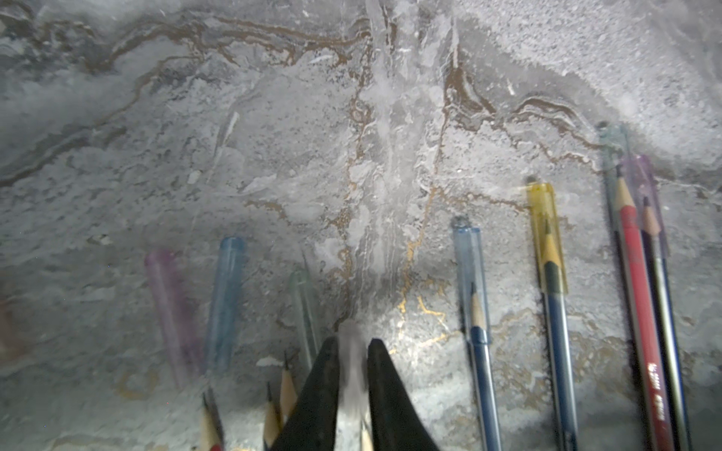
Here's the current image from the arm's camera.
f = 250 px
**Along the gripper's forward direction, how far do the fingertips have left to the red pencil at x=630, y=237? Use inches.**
1.6

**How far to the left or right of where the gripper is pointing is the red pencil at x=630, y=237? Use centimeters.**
13.2 to the right

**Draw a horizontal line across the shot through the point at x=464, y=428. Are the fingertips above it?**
yes

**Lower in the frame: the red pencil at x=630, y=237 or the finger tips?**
the finger tips

